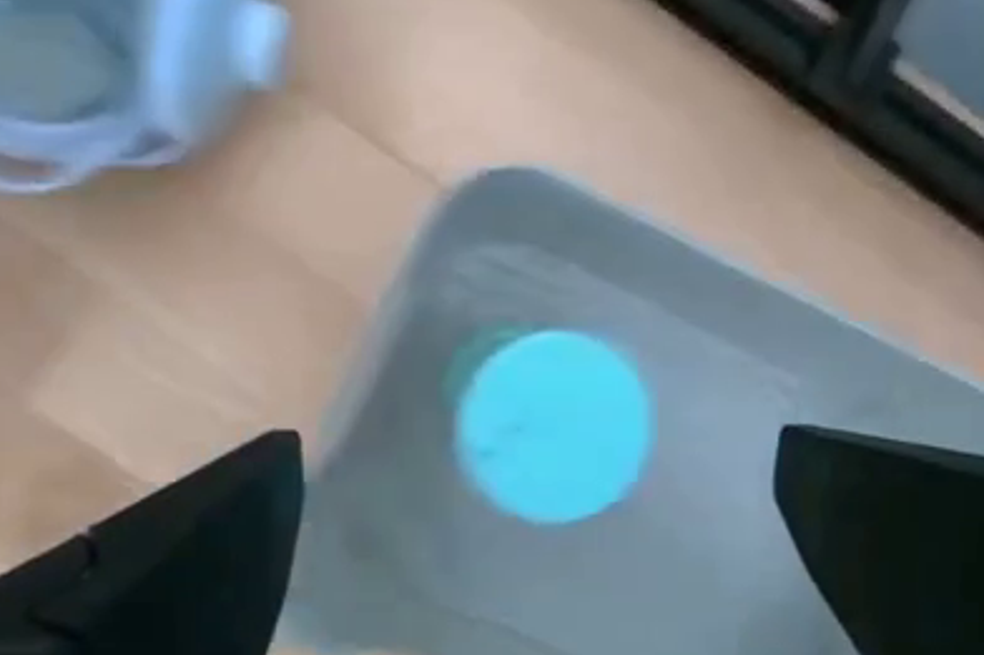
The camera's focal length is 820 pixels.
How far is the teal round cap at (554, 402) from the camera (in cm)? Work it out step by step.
Real size ≈ 4.4 cm
Edges: (554, 330), (554, 523)
Size in the image = 523 - 330 = 193 px
Distance from the camera = focal length * real size / size in the image = 820 * 4.4 / 193 = 18.7 cm
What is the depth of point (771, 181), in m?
0.29
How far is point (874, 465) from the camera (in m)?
0.09
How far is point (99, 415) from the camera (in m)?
0.28
